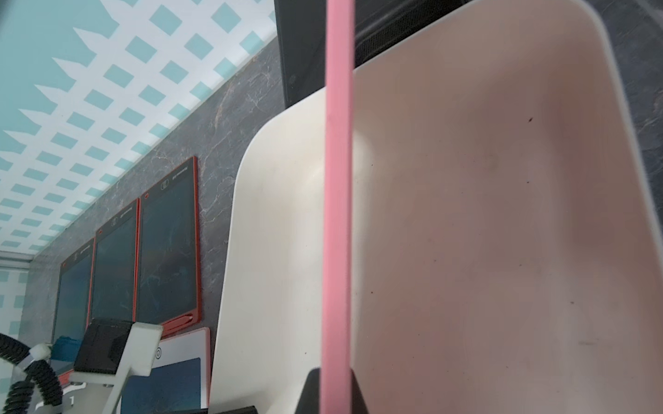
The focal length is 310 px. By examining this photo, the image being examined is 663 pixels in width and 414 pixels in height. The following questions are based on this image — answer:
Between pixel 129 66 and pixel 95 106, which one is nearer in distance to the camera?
pixel 129 66

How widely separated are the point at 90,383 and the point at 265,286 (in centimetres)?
13.3

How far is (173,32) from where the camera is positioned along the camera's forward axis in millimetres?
441

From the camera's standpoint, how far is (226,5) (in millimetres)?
428

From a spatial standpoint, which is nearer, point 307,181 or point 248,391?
point 248,391

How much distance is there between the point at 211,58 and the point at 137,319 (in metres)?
0.376

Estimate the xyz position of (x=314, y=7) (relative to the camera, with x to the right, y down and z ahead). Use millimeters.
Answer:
(-16, -173, 295)

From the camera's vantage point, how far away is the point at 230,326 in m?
0.257

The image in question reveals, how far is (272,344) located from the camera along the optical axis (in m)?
0.273

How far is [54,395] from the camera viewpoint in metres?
0.203

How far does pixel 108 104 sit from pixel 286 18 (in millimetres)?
372

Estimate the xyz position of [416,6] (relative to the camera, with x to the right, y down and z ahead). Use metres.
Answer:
(0.064, -0.141, 0.239)

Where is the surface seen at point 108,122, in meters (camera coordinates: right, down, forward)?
(-0.382, -0.134, 0.541)

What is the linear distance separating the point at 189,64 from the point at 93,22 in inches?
4.69

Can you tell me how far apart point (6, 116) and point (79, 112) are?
10.0cm

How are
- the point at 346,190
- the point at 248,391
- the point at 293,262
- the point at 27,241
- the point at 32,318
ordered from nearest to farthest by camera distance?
the point at 346,190, the point at 248,391, the point at 293,262, the point at 32,318, the point at 27,241

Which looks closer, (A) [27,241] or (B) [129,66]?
(B) [129,66]

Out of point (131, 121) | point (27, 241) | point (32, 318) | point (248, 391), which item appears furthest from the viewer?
point (27, 241)

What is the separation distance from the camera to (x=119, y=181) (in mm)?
594

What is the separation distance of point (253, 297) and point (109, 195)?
1.641 feet

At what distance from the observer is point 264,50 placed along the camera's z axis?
0.436 metres

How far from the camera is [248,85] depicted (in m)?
0.437

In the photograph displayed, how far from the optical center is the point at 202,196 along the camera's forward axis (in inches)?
17.17
